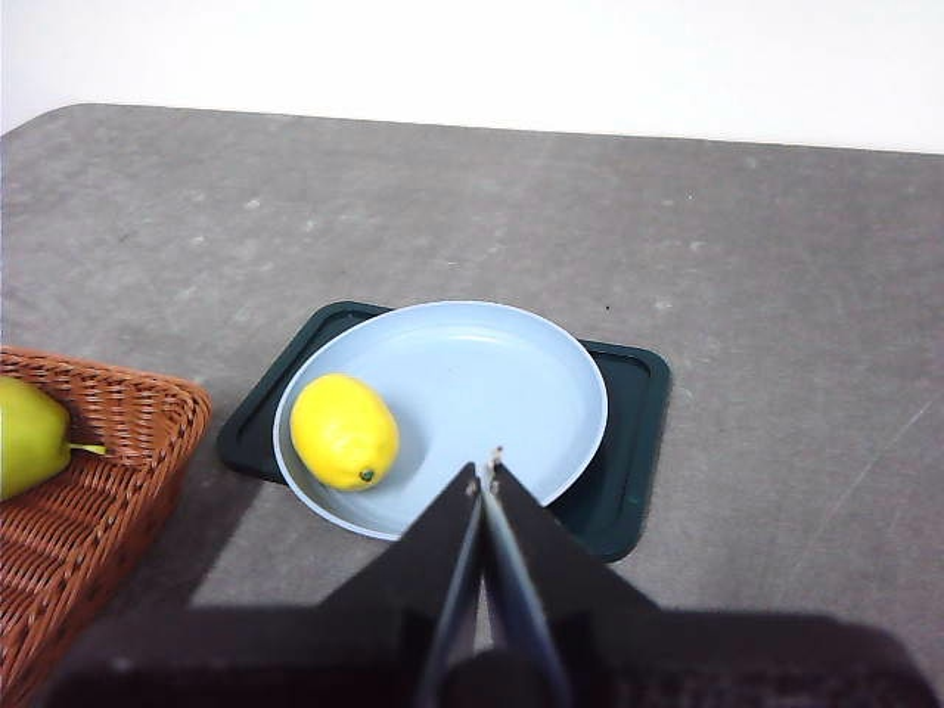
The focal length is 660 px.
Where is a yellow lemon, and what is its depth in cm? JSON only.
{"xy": [345, 431], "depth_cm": 35.4}
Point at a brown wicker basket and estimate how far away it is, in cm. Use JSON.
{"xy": [102, 488], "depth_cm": 40.3}
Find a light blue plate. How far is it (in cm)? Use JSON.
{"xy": [487, 378], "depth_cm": 44.1}
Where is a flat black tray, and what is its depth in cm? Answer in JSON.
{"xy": [626, 444], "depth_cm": 40.0}
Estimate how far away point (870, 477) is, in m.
0.376
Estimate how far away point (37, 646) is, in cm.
27.7
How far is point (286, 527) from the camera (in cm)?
38.1
